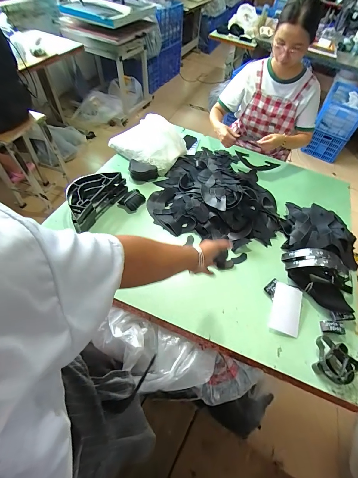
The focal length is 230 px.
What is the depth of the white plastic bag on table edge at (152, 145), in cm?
116.9
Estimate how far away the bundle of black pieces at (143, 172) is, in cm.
106.5
